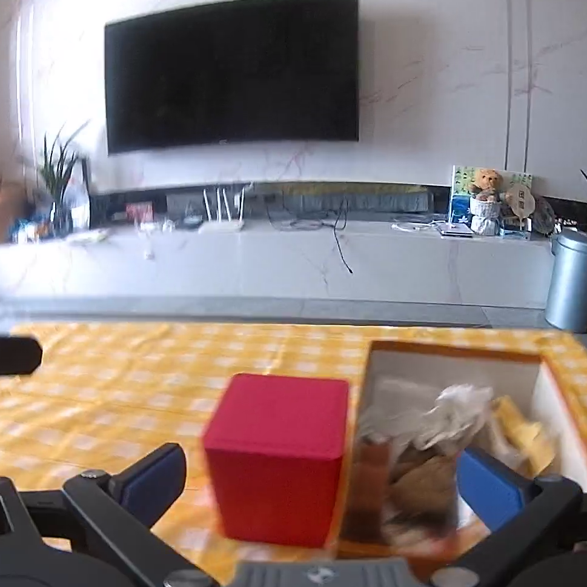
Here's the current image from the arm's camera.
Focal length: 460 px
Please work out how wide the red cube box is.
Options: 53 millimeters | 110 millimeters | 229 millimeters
110 millimeters
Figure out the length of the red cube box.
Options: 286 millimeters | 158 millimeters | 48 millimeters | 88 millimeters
158 millimeters
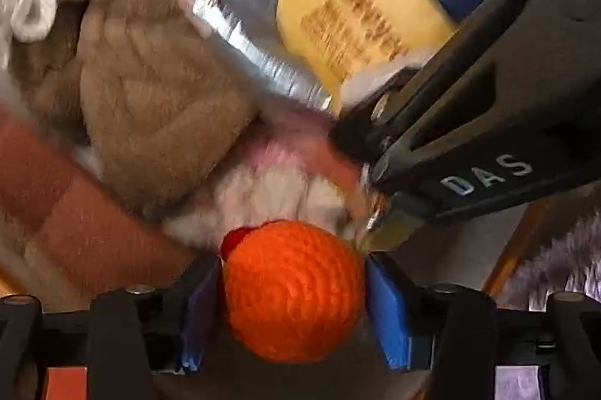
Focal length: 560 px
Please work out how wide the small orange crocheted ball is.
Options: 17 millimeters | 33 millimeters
33 millimeters
